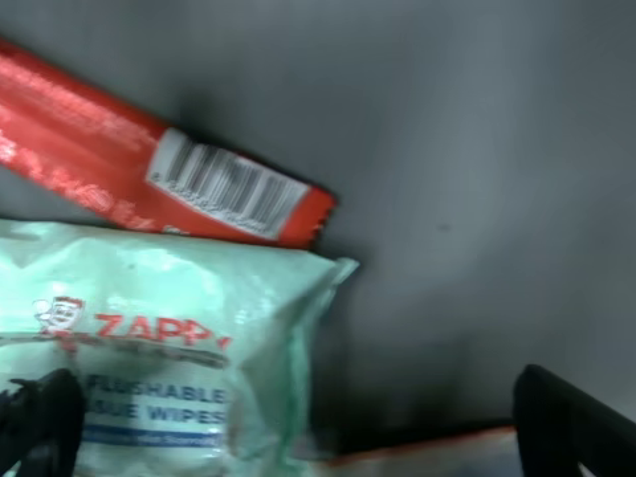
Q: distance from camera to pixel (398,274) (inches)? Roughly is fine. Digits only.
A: 4
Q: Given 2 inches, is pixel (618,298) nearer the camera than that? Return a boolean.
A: False
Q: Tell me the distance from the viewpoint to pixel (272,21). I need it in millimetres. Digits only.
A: 87
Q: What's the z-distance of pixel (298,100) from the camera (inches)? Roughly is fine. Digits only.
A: 4
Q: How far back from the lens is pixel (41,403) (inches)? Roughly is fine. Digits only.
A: 3
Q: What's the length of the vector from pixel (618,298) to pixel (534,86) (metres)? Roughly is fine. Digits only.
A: 0.06
